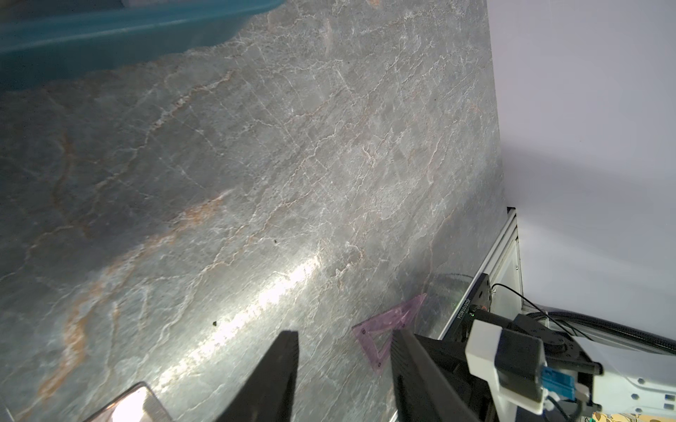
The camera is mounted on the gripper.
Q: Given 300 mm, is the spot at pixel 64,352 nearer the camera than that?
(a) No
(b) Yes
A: b
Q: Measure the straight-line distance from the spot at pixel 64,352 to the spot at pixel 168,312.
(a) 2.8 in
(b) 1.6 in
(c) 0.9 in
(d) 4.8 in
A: b
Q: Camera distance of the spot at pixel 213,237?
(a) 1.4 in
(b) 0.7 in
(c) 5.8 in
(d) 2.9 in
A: c
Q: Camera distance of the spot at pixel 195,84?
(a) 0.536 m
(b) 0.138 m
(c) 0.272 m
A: b
